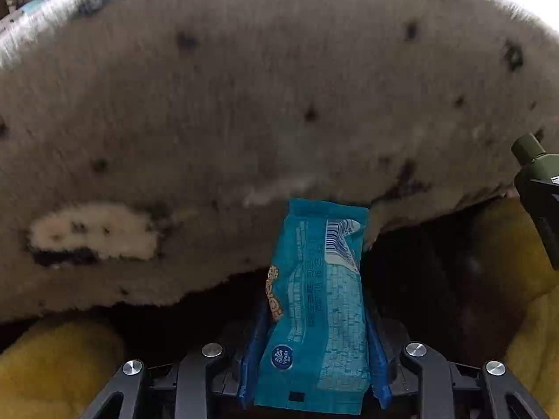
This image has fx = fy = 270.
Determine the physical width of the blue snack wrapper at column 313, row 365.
Measured across, the blue snack wrapper at column 313, row 365 comes to 3.8 cm.
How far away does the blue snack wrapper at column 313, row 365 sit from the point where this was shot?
The blue snack wrapper at column 313, row 365 lies at roughly 8.6 cm from the camera.
